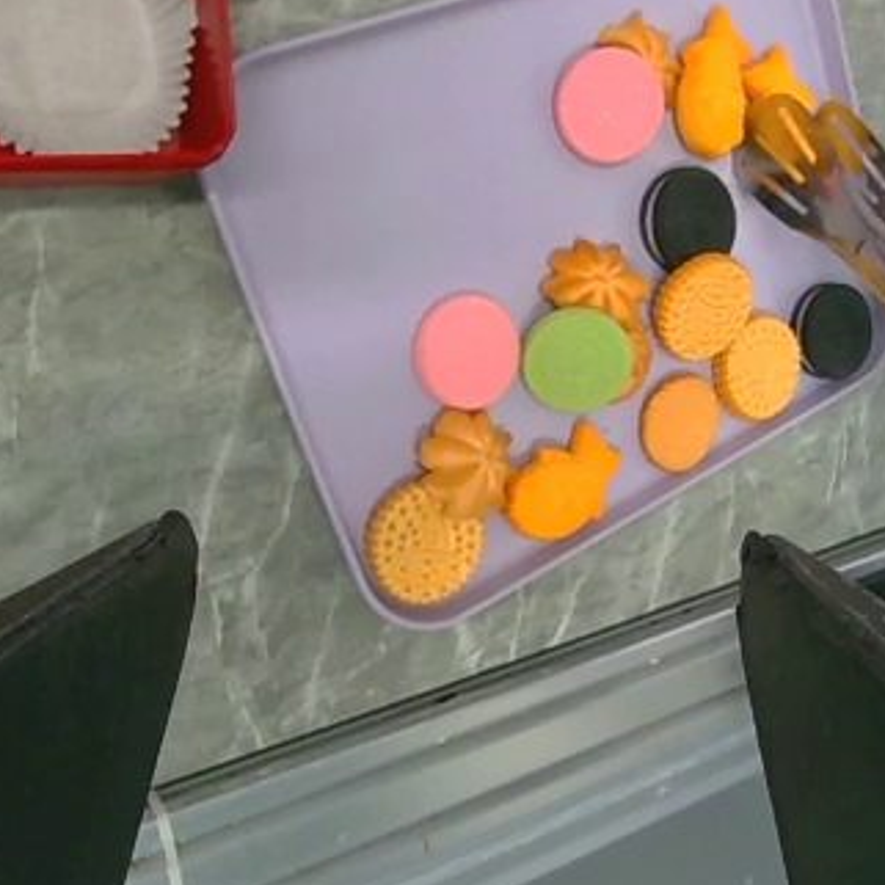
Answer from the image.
Hooking the pink cookie @ (610, 92) and towing it leftward across the picture would take it which way, away from the centre or toward the centre?
a. toward the centre
b. away from the centre
Answer:
a
If detections are sorted by top-left-origin y in ascending order, which comes first, the small orange cookie @ (704, 307) or the pink cookie @ (610, 92)?
a. the small orange cookie
b. the pink cookie
Answer:
b
